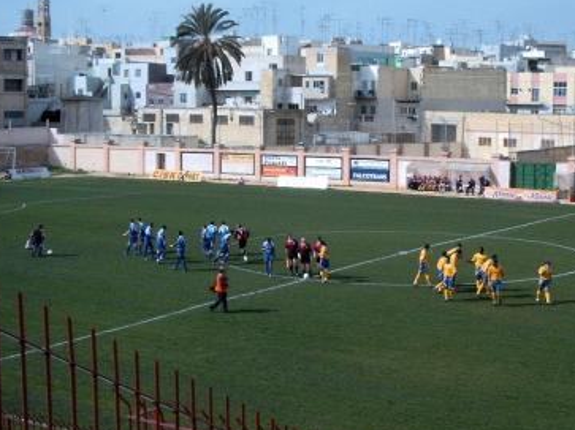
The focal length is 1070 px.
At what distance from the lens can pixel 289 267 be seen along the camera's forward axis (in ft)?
112

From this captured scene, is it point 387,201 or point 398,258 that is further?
point 387,201

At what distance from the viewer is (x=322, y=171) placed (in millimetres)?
67929

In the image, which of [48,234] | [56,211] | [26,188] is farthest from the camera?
[26,188]

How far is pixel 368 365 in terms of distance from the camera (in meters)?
22.5

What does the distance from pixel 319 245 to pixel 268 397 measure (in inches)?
533

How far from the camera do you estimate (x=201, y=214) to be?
167 feet

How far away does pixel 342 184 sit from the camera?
6731cm

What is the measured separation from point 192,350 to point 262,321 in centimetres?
344

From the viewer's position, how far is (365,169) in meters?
66.7

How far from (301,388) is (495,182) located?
143 feet

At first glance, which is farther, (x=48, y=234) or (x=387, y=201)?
(x=387, y=201)

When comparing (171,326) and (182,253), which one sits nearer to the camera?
(171,326)

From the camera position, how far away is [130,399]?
2002 centimetres

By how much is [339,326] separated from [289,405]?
7.13 m

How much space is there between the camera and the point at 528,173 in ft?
198

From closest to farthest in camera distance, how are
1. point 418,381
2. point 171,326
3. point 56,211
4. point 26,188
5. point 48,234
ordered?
1. point 418,381
2. point 171,326
3. point 48,234
4. point 56,211
5. point 26,188

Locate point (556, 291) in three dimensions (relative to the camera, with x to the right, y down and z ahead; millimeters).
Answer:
(7906, 2256, 31194)

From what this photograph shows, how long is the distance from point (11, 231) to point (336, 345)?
24.3 metres

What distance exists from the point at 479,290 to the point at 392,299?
8.40 ft

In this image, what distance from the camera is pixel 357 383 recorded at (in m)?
21.1

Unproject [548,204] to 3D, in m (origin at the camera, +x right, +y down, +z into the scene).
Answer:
(13.91, -0.55, 56.62)

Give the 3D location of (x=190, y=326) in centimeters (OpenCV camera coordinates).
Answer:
(-236, 274, 2632)
